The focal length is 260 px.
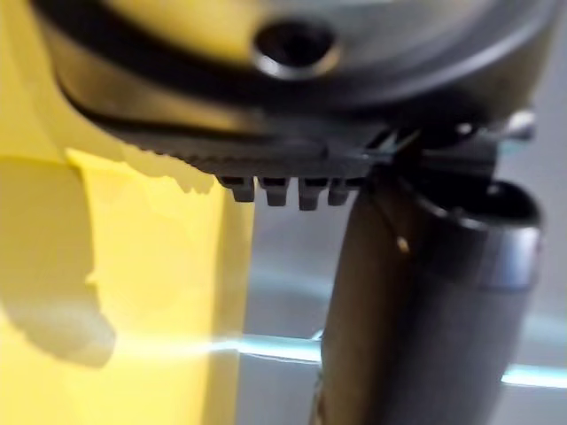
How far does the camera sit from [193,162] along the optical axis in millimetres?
67

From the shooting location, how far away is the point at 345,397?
6.7 cm

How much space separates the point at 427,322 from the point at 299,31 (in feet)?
0.166

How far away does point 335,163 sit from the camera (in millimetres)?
61

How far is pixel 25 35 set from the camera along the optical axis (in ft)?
0.270

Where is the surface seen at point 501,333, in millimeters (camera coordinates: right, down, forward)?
(35, 17, 47)

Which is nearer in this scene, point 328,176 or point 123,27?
point 123,27

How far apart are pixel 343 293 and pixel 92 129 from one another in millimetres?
125

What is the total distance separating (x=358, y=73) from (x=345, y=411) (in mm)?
73

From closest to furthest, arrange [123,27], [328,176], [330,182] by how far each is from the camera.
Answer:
[123,27] → [328,176] → [330,182]

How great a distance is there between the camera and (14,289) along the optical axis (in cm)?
9.7

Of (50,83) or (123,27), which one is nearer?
(123,27)

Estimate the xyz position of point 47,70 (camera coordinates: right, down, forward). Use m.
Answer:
(-0.088, -0.057, 0.092)

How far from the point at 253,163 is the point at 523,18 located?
0.052 meters

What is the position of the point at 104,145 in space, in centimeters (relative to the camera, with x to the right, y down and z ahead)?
(-8.9, -4.0, 12.3)

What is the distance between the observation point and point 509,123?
4.7cm

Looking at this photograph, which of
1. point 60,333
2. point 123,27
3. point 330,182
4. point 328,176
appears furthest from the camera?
point 60,333

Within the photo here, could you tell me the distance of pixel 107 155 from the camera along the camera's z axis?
0.413 feet

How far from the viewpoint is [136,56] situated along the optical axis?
39 mm

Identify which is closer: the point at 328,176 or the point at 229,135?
the point at 229,135

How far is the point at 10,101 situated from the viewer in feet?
0.281

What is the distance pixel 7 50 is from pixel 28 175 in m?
0.040
